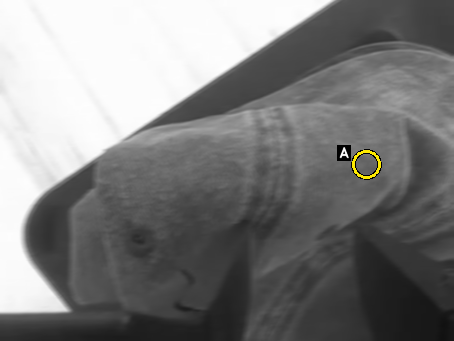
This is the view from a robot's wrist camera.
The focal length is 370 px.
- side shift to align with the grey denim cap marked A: right by 0.8 in
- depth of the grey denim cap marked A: 4.7 in
